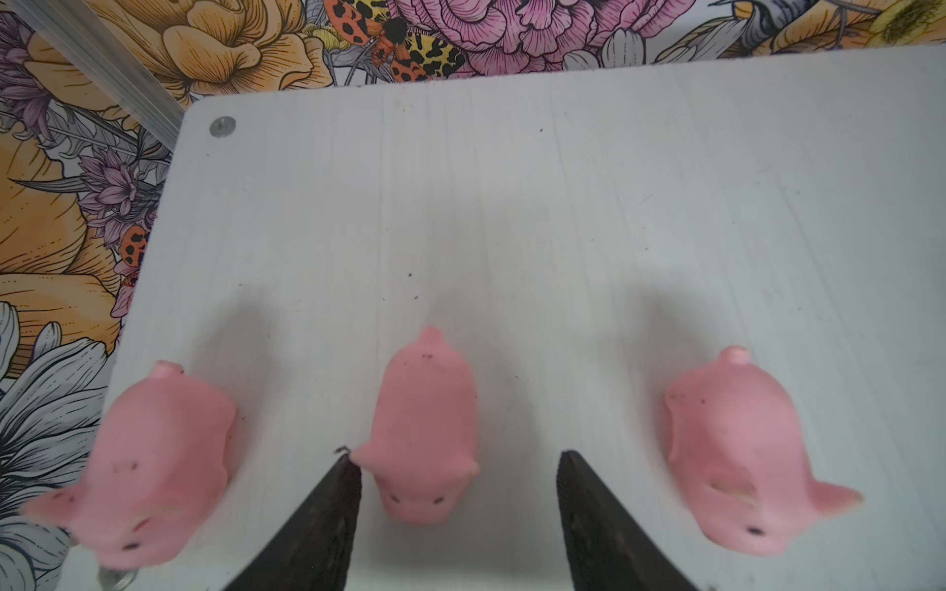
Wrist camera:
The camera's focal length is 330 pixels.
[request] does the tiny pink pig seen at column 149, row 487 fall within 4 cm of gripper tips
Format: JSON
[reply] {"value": false}
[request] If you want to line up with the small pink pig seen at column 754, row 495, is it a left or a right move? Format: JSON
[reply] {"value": "right"}
